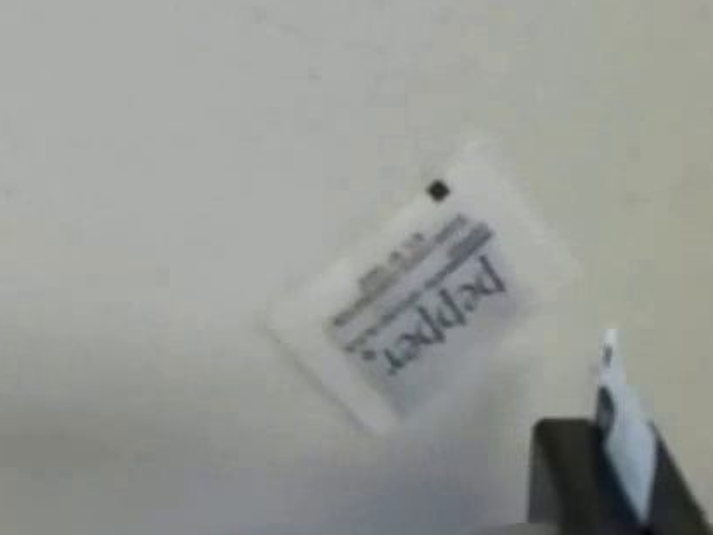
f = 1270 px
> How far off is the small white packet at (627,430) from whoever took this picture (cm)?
15.9 centimetres
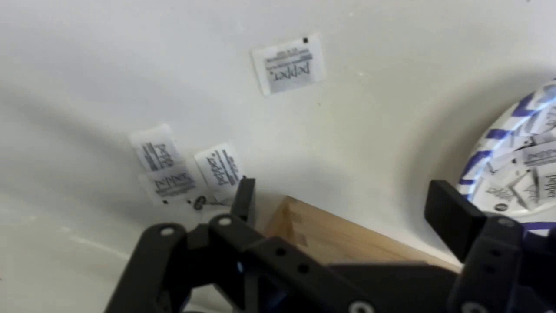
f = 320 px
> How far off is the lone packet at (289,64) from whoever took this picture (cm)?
18.3 centimetres
